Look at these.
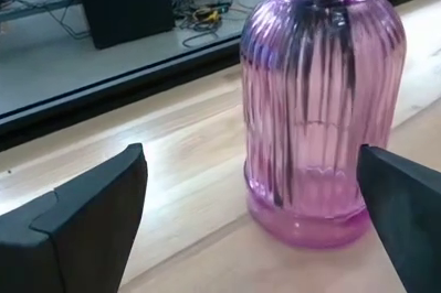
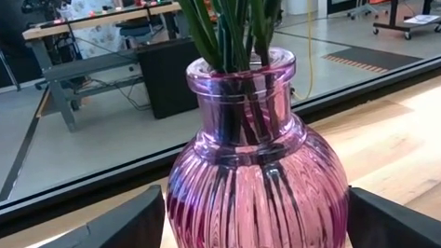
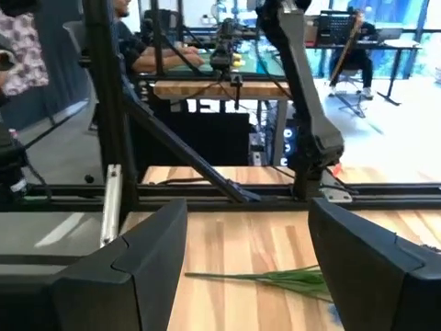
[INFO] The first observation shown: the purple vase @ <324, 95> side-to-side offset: right by 1.1 in
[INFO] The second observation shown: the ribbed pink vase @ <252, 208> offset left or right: left by 0.1 in
